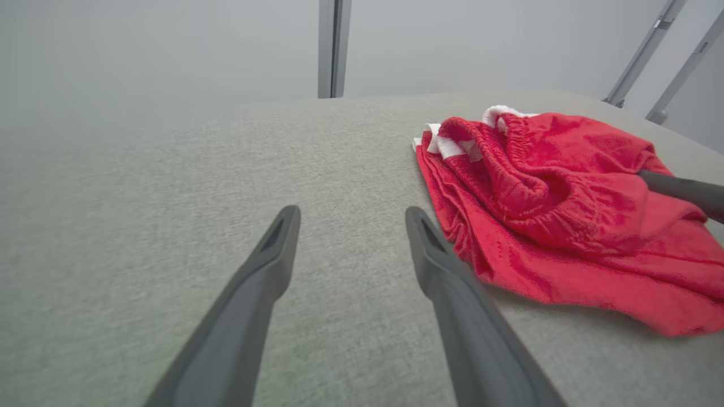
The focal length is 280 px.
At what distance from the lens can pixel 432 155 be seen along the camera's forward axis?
0.659ft

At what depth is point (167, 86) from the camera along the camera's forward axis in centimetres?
49.0

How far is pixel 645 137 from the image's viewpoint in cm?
34.1

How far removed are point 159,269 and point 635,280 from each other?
0.233 meters

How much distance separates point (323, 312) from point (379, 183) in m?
0.097

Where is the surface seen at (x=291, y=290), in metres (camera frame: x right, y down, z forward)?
(-0.031, 0.043, 0.125)

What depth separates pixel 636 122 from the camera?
0.383 meters

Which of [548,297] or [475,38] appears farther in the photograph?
[475,38]

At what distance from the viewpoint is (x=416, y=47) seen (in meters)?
0.621

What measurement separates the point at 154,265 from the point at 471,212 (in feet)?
0.540

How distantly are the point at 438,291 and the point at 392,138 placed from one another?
18.6 cm

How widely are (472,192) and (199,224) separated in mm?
161

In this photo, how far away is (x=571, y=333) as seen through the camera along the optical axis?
126 mm

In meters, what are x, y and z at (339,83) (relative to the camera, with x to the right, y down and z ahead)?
(-0.045, -0.254, 0.613)

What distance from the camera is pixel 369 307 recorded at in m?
0.123

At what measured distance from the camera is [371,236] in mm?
154

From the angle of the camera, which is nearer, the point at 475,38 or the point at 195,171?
the point at 195,171

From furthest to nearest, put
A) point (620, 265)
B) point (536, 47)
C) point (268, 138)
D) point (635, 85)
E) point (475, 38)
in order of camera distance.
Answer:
point (635, 85) → point (536, 47) → point (475, 38) → point (268, 138) → point (620, 265)

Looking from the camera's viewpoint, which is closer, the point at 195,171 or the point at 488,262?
the point at 488,262

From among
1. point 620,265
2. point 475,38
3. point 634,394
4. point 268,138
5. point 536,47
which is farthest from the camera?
point 536,47

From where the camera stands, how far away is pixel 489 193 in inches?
6.46

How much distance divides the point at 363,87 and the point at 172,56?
1.240 feet

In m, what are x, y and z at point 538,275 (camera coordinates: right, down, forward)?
(0.085, 0.037, 0.128)
